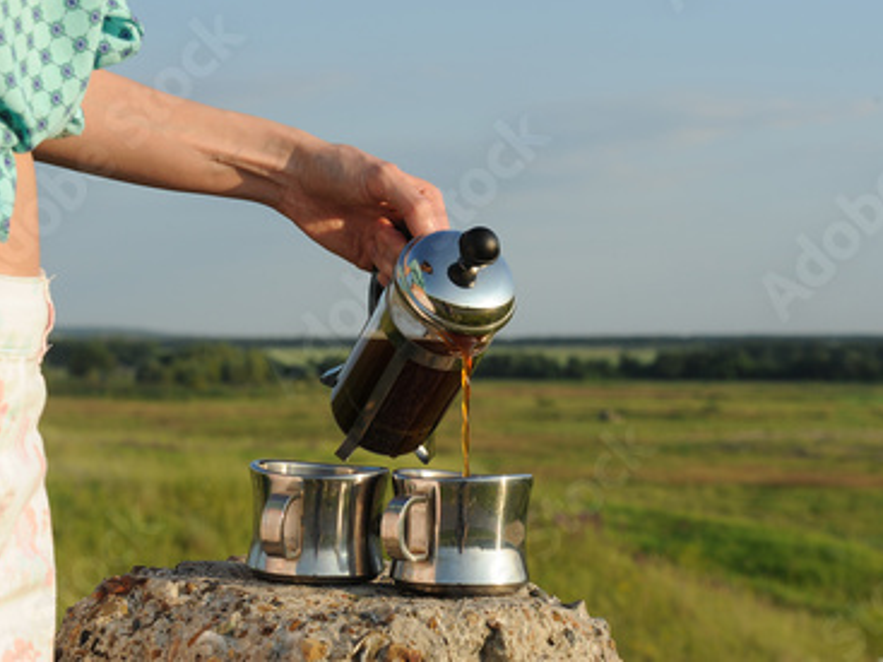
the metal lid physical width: 8 cm
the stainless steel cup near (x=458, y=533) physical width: 9 cm
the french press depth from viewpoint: 125 cm
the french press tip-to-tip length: 18 cm
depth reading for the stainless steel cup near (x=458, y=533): 121 cm
